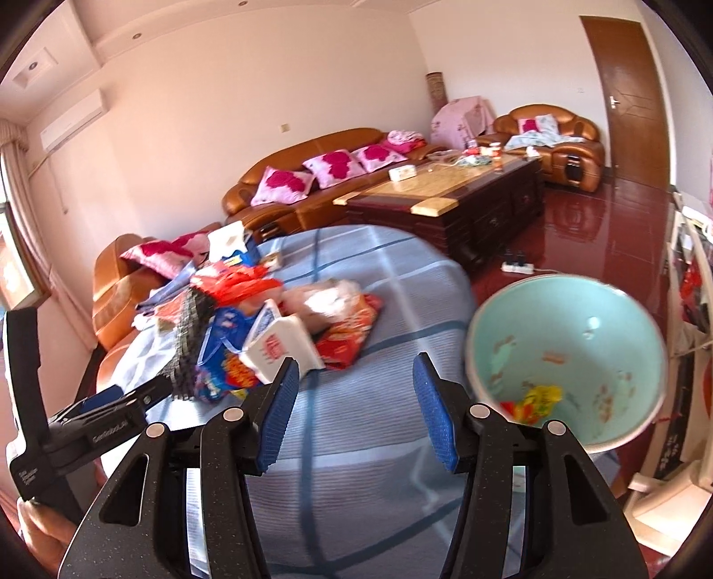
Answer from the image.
Is it the case that the point at (394, 192) is closer to the camera than the point at (149, 382)? (yes/no)
no
Does the camera see the point at (565, 230) at a greater distance than the point at (254, 305)? (yes/no)
yes
Please tell me the depth of the point at (313, 444) as seen from the camera. In m, please.
0.179
Depth reading at the point at (303, 97), in m?
2.516
distance camera the point at (341, 426)
In m, please.
0.187
